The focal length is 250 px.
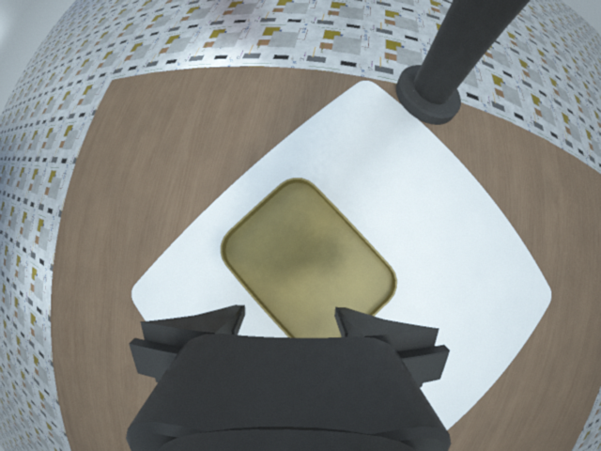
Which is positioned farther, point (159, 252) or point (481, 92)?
point (481, 92)

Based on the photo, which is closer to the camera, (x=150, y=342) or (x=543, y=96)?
(x=150, y=342)

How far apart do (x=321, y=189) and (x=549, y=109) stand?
1902mm

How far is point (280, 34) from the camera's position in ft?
3.695

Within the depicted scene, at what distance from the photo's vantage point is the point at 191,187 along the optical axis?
0.284 meters

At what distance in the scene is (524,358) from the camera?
220mm

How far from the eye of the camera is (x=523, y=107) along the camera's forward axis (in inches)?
38.52

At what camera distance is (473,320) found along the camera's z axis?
0.238 m

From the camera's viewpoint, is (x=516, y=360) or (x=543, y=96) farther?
(x=543, y=96)

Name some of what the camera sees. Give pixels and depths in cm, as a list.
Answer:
- tray (306, 261): 25.9 cm

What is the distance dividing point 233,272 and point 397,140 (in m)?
0.237

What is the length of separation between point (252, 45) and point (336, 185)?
129.6 centimetres

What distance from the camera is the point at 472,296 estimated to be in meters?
0.242

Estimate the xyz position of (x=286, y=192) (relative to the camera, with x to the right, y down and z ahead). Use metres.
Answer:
(-0.015, -0.036, 0.271)

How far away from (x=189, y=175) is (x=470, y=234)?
344mm

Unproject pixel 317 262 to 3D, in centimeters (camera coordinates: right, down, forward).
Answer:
(1.8, 3.8, 25.8)

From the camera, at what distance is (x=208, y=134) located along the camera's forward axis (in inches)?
11.55

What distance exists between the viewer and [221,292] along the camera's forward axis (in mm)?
263
